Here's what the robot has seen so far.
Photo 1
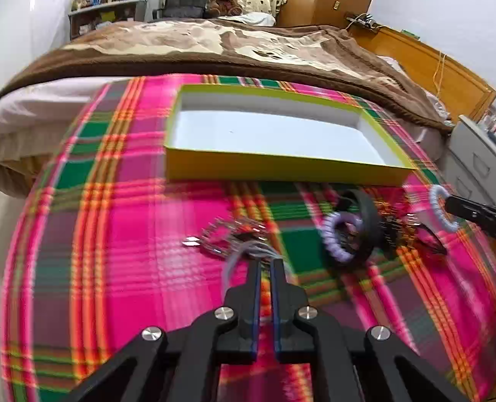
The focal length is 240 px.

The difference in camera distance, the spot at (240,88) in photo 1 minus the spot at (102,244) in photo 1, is 14.2 cm.
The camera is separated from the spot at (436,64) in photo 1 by 91.5 cm.
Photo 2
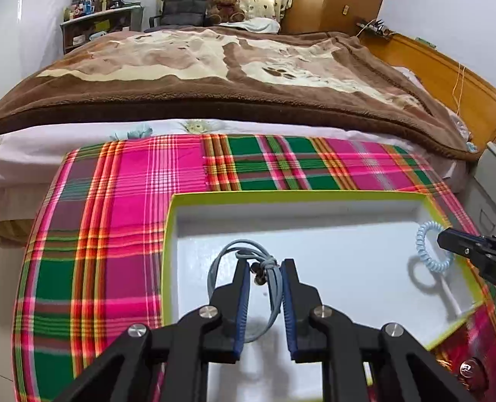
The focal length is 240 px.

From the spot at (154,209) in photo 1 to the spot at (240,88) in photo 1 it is 20.2 cm.
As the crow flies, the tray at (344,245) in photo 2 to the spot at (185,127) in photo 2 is 31.0 cm.
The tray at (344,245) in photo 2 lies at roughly 19.6 cm from the camera.
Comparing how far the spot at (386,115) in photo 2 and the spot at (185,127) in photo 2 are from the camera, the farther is the spot at (386,115) in photo 2.
